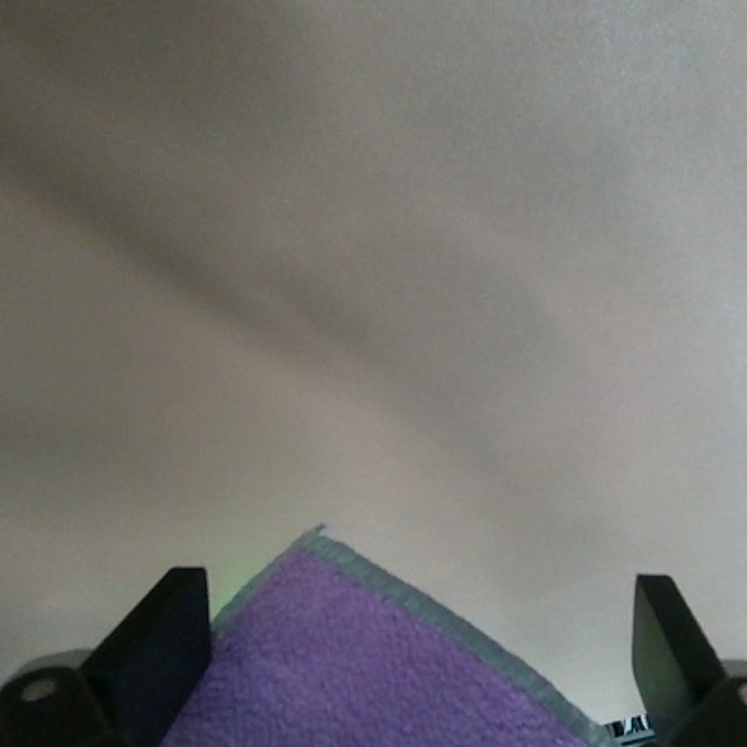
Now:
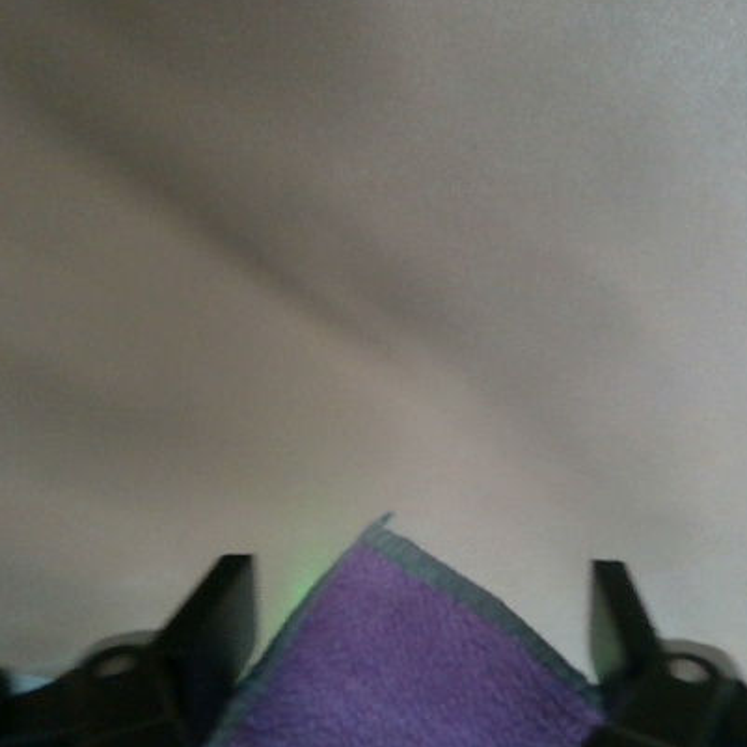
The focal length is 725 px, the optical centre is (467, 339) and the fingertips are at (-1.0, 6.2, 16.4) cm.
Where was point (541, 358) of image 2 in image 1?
[462, 374]
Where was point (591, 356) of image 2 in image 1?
[510, 373]
